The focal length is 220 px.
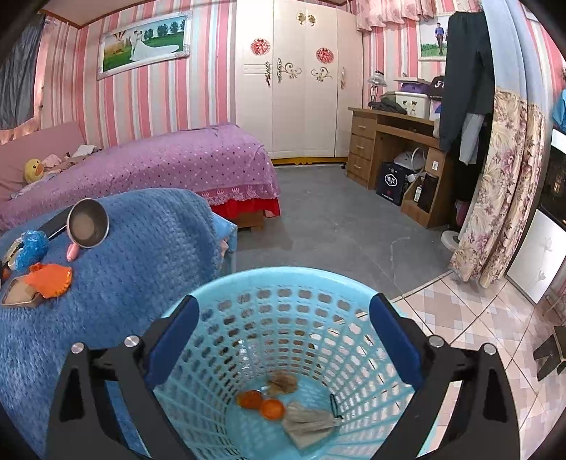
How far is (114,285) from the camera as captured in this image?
0.198m

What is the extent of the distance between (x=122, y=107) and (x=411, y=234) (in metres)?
3.457

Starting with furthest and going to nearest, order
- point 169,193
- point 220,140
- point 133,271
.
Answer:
point 220,140 → point 169,193 → point 133,271

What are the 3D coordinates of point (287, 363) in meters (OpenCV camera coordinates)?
(0.007, 0.213, 0.306)

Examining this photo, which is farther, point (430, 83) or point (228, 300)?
point (430, 83)

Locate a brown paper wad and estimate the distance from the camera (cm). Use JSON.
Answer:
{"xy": [282, 382], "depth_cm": 29.9}

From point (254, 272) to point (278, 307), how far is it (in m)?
0.059

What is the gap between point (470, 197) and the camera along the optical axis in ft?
3.583

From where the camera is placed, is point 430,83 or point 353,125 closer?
point 430,83

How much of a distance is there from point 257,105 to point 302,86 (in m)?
0.566

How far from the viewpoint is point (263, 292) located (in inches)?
9.57

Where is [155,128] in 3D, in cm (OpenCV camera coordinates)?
(-166.3, -133.6, 231.8)

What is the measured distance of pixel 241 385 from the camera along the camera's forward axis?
0.952 feet

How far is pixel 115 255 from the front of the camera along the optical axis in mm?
237

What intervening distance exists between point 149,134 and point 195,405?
3.083 m

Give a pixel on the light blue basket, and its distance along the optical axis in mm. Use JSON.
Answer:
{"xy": [282, 283], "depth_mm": 242}

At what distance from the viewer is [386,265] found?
1.008m

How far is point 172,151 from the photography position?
95.3 centimetres

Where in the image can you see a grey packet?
[309,423]

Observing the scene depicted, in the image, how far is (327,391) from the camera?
0.291 m
